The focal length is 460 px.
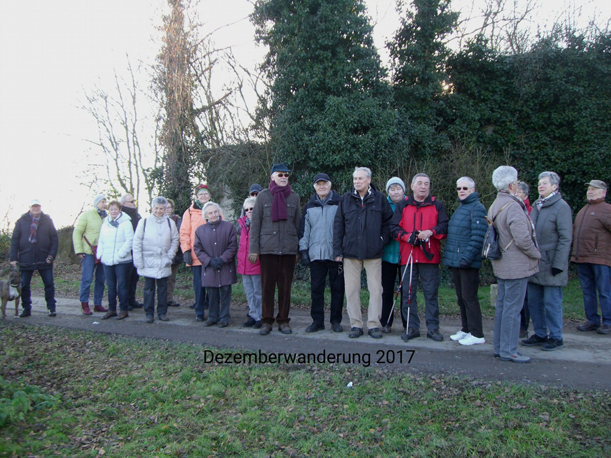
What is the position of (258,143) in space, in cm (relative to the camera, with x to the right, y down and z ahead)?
(-145, -267, 1444)

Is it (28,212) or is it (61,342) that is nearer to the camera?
(61,342)

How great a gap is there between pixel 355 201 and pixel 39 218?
6.33 metres

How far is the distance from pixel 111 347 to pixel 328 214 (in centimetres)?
366

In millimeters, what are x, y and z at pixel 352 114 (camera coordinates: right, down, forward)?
(1294, -3146, 12695)

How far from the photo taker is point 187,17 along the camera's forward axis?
16.6m

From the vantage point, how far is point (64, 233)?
20.0 meters

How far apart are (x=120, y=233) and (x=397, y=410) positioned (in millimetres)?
6229

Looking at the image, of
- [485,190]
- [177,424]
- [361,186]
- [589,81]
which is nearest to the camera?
[177,424]

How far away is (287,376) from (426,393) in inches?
60.3

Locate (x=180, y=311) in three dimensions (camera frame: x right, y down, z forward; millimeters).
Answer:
(-2477, 1638, 9156)

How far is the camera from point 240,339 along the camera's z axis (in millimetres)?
6855

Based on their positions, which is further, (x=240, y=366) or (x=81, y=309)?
(x=81, y=309)

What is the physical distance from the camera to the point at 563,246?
246 inches

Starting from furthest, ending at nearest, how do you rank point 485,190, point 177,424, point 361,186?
point 485,190 → point 361,186 → point 177,424

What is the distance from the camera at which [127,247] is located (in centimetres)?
844

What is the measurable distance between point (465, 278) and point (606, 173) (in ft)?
35.1

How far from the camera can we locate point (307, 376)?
5199mm

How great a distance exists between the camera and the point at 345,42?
13867 millimetres

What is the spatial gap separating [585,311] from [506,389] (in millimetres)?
3651

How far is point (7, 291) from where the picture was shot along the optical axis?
868 centimetres

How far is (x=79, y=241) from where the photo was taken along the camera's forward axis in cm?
905

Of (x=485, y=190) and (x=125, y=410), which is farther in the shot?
(x=485, y=190)
